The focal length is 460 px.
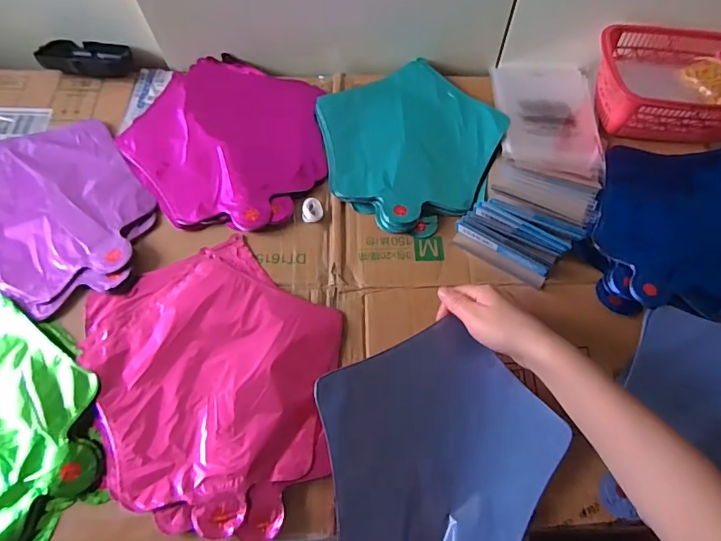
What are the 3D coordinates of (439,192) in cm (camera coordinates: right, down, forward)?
(9.7, -9.2, 55.2)

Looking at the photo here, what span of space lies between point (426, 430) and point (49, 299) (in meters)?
0.407

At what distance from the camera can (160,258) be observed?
532 millimetres

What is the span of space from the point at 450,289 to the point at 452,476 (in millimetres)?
180

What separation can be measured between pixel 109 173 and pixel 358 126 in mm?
302

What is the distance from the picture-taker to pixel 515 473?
0.407 metres

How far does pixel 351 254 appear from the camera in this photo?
52.7 centimetres

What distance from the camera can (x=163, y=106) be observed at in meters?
0.636

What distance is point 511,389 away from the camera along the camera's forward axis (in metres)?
0.432

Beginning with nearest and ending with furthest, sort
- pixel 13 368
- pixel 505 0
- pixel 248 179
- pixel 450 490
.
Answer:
pixel 450 490 → pixel 13 368 → pixel 248 179 → pixel 505 0

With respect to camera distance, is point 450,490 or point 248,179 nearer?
point 450,490

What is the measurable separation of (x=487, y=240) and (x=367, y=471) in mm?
277

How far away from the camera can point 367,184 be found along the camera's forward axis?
555 millimetres

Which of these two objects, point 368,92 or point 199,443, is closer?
point 199,443

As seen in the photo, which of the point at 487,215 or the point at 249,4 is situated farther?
the point at 249,4

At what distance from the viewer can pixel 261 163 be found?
575 mm

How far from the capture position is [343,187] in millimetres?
555

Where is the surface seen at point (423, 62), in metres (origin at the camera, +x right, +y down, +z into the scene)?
(0.092, -0.291, 0.660)

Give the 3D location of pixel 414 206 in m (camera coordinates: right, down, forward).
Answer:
(0.065, -0.073, 0.534)

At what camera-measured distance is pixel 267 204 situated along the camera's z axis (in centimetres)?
54.9

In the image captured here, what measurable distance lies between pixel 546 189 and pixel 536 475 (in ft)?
1.084

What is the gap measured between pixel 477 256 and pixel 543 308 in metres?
0.095

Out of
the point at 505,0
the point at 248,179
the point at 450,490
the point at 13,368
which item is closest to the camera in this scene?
the point at 450,490
